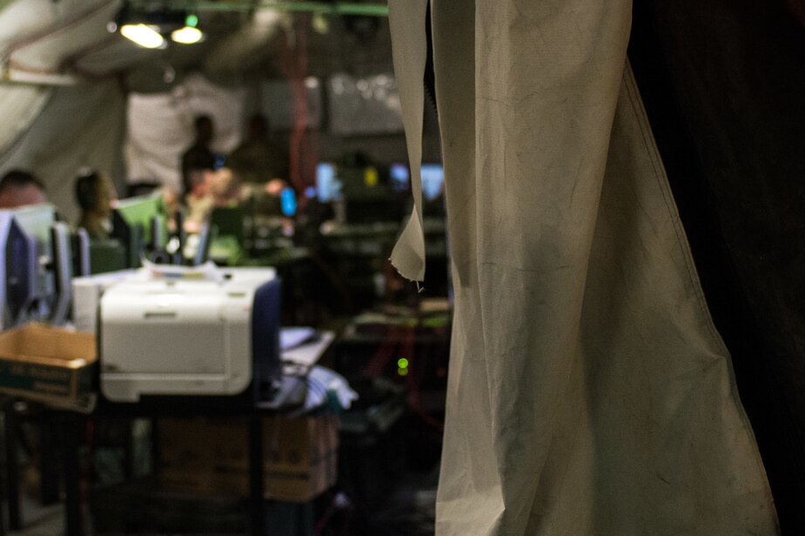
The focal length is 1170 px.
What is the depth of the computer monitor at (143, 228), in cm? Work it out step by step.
Edge pixels: (138, 195), (138, 266)
Real span: about 33.7 cm
Apparent span = 266 - 195 = 71 px
Distance = focal length * real span / apparent span = 1170 * 33.7 / 71 = 555.3 cm
